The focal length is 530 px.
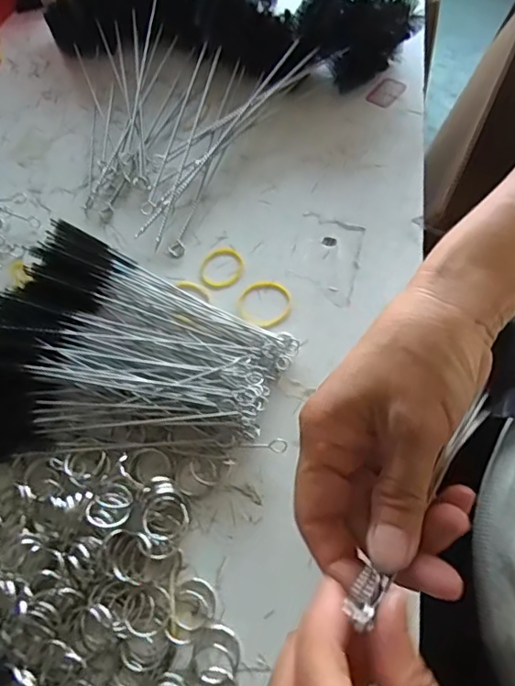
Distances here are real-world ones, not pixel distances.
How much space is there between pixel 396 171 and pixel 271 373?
20.1 cm

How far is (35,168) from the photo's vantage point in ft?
1.529

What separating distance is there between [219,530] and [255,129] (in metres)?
0.317

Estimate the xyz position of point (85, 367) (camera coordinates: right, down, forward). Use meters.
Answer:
(-0.111, 0.015, 0.351)

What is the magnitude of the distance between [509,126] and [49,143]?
992 millimetres

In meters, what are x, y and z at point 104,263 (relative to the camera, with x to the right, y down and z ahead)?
(-0.112, -0.060, 0.387)

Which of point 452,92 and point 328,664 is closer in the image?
point 328,664

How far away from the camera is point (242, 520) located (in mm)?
324

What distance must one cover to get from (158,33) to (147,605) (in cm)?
48.6

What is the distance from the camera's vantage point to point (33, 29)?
55.9cm

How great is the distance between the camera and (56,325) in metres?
0.361

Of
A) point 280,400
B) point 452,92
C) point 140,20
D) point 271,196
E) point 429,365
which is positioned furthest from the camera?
point 452,92

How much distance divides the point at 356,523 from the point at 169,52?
0.472 meters

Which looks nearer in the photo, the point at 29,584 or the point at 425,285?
the point at 425,285

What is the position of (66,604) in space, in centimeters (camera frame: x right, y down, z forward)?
(-10.3, 13.9, 30.6)

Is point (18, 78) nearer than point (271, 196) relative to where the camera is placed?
No

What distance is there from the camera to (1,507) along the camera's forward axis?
342 millimetres

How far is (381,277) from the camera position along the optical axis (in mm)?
379

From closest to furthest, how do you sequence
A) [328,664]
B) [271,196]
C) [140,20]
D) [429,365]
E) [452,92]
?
1. [328,664]
2. [429,365]
3. [271,196]
4. [140,20]
5. [452,92]

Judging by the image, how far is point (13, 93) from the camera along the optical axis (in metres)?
0.513

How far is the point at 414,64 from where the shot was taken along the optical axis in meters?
0.451

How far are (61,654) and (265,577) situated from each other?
11.3 cm

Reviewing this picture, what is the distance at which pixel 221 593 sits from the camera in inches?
12.18
